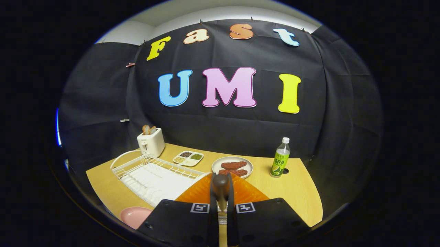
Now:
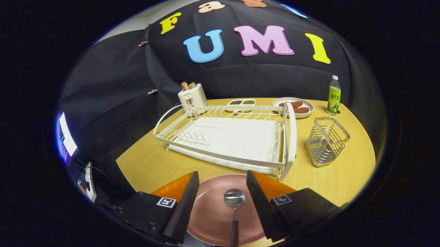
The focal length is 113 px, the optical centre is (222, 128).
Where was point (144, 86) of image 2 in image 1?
[118, 113]
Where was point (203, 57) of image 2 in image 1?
[169, 100]
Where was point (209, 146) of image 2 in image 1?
[144, 191]
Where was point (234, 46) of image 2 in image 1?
[198, 93]
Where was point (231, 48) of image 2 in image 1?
[195, 95]
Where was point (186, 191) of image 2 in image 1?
on the gripper
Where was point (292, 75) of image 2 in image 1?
[248, 130]
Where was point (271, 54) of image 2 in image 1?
[231, 106]
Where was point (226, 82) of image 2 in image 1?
[184, 130]
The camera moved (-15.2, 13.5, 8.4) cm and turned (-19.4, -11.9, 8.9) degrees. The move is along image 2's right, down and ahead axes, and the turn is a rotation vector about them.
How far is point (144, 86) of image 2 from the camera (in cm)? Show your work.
In image 1: (118, 113)
Lens distortion: too large to triangulate
Depth by eye ≈ 75.8 cm
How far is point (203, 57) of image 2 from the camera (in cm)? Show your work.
In image 1: (169, 100)
Lens distortion: too large to triangulate
Depth by eye ≈ 62.3 cm
